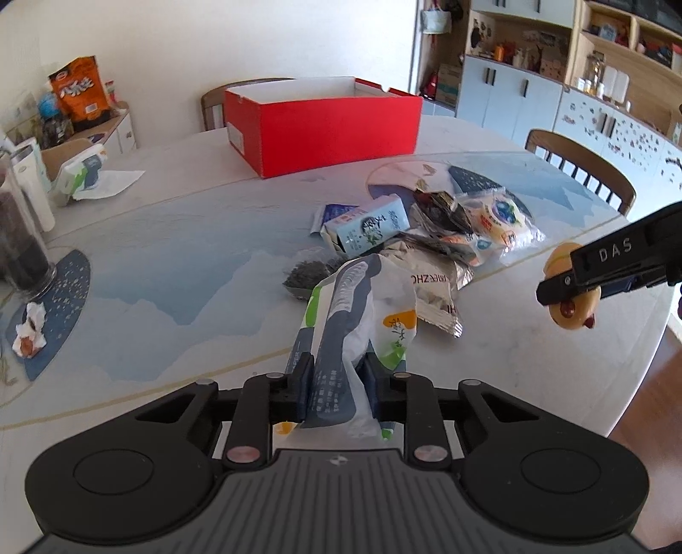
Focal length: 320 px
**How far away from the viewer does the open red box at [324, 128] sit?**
Roughly 407 millimeters.

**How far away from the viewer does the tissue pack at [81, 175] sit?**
Roughly 359 millimeters.

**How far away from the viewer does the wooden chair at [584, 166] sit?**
Roughly 765 millimeters.

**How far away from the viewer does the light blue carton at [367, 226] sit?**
Roughly 277 millimeters.

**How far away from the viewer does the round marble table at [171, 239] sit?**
Roughly 314 millimeters.

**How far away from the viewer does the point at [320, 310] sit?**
Roughly 139 millimeters.

